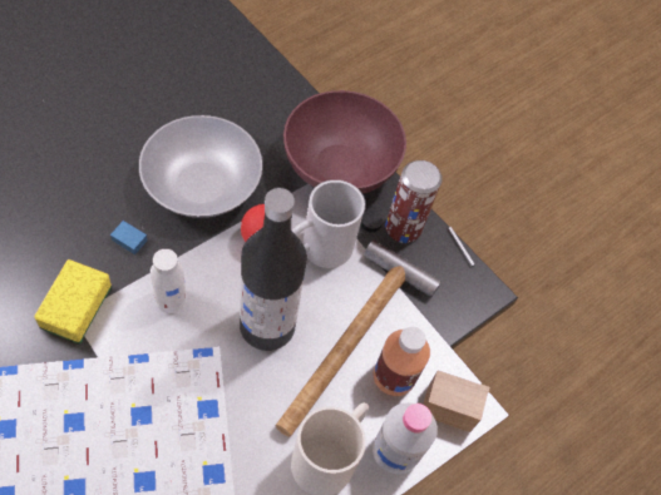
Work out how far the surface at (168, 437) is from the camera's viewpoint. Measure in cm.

It's roughly 99.6 cm from the lens.

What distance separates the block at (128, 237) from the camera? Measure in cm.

About 112.0 cm from the camera.

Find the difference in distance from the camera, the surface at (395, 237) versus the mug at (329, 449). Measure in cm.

Depth difference is 16.4 cm.

